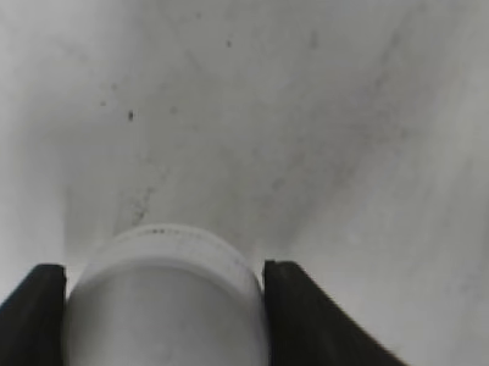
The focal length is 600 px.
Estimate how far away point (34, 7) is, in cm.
12.1
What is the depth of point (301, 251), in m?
0.13
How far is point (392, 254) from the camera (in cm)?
13.2
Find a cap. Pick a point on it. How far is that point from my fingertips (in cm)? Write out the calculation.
Where the fingertips would meet: at (166, 307), depth: about 12.1 cm
Cap: at (166, 332), depth: about 10.7 cm
Ahead = object depth - fingertip depth = 10.7 - 12.1 = -1.4 cm
Right of the fingertips: about 0.0 cm
Down from the fingertips: about 0.2 cm
Total distance = sqrt(ahead^2 + right^2 + down^2) = sqrt((-1.4)^2 + 0.0^2 + 0.2^2) = 1.4 cm
